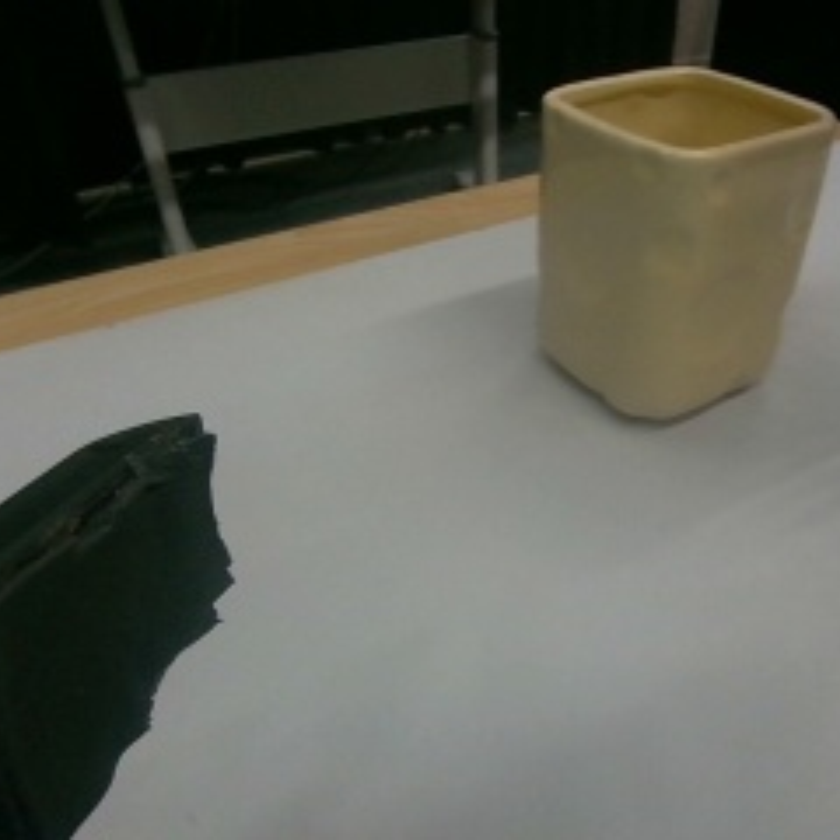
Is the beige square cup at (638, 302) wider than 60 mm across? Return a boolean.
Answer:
true
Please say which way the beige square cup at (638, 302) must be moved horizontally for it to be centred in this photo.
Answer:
left
